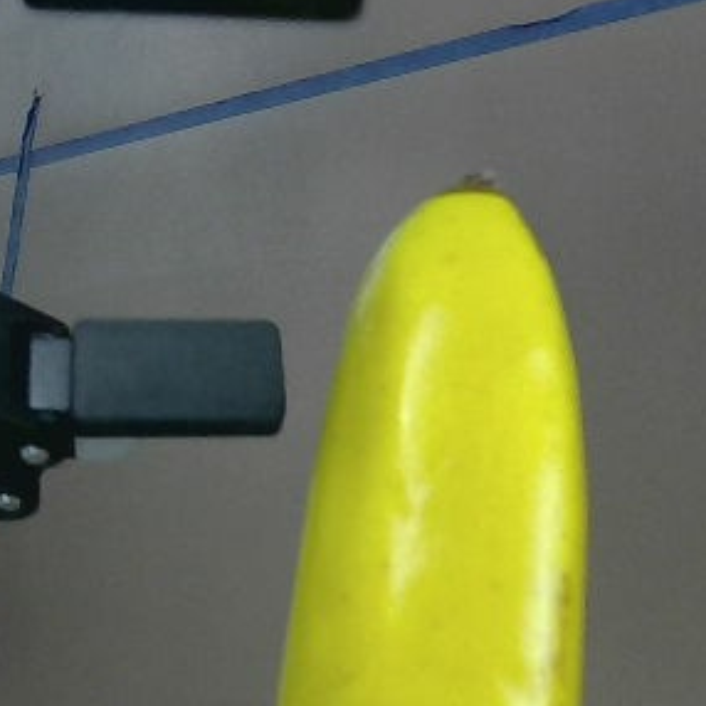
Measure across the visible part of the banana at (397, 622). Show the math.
Actual size ≈ 3.3 cm
Opposite edges: (291, 614), (581, 637)
Size in pixels = √((581 - 291)² + (637 - 614)²) = 291 px
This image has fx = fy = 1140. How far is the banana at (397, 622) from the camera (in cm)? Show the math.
Distance from the camera = focal length × actual size / size in pixels = 1140 × 3.3 / 291 = 12.9 cm
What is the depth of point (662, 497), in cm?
38.2
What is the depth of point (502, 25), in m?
0.455
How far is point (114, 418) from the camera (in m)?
0.254
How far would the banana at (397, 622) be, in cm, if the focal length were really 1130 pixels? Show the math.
Distance from the camera = focal length × actual size / size in pixels = 1130 × 3.3 / 291 = 12.8 cm
